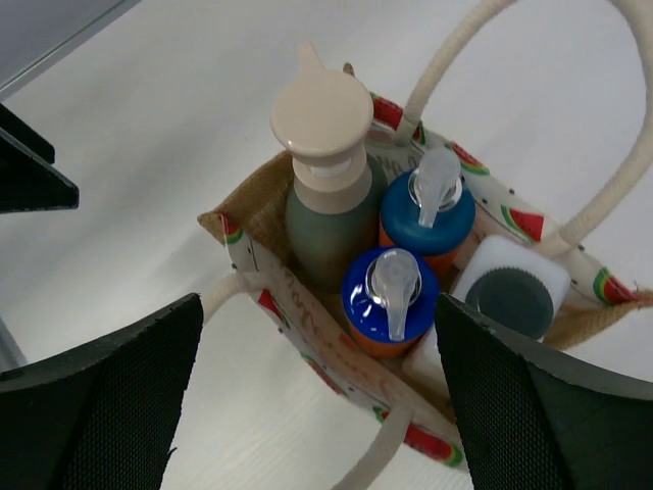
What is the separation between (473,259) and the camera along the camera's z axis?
20.5cm

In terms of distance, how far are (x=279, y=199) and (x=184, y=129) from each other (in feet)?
0.792

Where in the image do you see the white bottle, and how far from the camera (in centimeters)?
(515, 291), 17.4 centimeters

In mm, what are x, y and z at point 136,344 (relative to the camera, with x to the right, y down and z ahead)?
(-48, 24, 99)

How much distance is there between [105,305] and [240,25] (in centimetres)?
36.1

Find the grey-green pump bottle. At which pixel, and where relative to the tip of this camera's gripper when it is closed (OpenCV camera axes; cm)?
(321, 219), offset (0.1, -3.7, 9.1)

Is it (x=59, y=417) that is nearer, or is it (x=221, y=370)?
(x=59, y=417)

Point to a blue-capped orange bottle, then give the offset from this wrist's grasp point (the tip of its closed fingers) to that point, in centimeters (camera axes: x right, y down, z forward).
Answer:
(390, 296), offset (3.3, 0.2, 3.4)

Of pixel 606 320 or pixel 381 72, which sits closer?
pixel 606 320

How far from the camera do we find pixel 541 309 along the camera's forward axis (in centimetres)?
17.1

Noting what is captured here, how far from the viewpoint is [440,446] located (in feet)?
0.617

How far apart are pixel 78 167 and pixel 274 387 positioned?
32.5cm

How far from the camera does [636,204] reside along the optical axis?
14.34 inches

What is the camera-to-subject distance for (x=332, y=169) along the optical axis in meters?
0.197

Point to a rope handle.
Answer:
(612, 194)

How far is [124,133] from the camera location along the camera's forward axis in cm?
44.7

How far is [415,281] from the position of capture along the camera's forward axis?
0.611 feet

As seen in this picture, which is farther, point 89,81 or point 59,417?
point 89,81

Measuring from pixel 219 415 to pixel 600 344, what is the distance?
325 millimetres

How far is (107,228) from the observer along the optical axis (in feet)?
1.342

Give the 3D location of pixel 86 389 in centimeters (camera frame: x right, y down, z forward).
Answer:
(-4.8, 2.8, 7.8)
